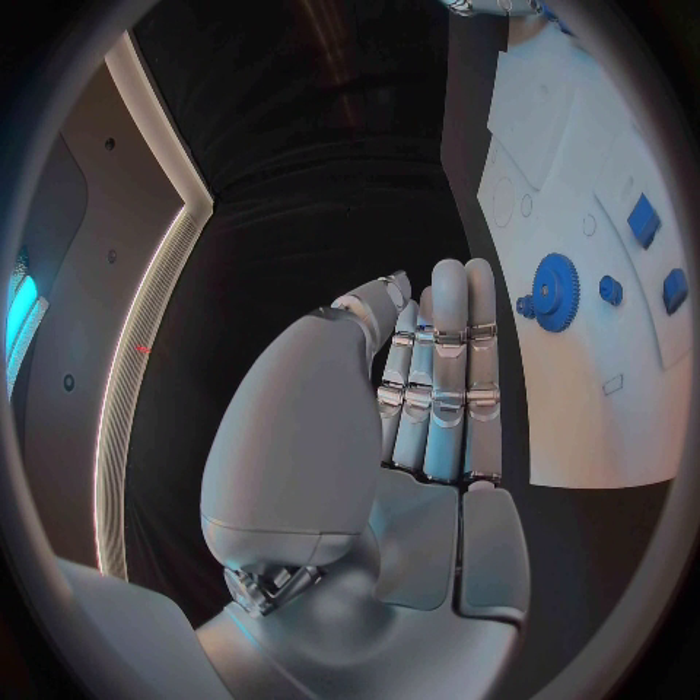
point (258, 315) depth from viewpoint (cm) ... 76.7
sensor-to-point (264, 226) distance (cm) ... 101.1
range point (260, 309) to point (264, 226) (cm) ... 51.9
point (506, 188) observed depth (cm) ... 18.4
